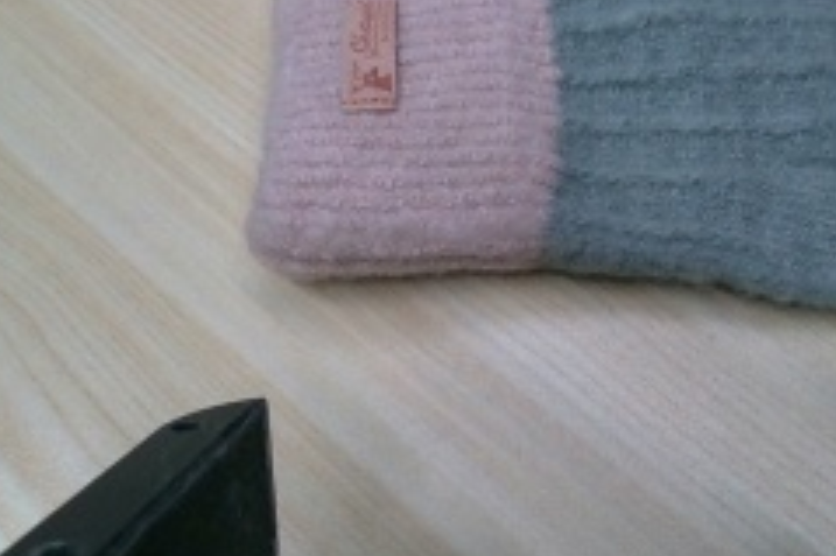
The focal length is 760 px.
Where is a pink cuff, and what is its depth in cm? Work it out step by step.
Pixel: (411, 162)
Endpoints: (267, 117), (557, 117)
Apparent size = 557 - 267 = 290 px
True size ≈ 5.4 cm
Depth = focal length * true size / apparent size = 760 * 5.4 / 290 = 14.2 cm
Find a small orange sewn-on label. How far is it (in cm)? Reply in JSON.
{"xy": [372, 54], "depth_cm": 14.3}
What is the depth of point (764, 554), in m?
0.119
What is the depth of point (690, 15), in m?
0.146
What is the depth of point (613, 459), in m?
0.126
